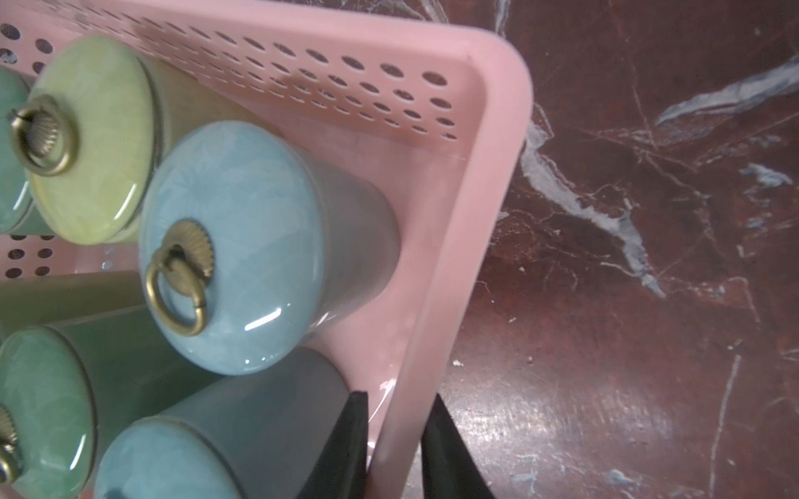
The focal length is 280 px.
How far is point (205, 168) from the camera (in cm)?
8.8
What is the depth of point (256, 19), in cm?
9.4
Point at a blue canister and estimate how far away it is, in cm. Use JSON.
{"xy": [237, 444], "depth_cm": 10.8}
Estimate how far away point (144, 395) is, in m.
0.134
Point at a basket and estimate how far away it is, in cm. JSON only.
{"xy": [406, 99], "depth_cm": 10.9}
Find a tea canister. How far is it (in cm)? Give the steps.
Location: (270, 236)
Edge pixels: (188, 136), (314, 326)
Apparent size = sqrt((314 - 188)**2 + (326 - 136)**2) = 228 px
Physical size ~ 7.2 cm
Depth = focal length * physical size / apparent size = 280 * 7.2 / 228 = 8.8 cm
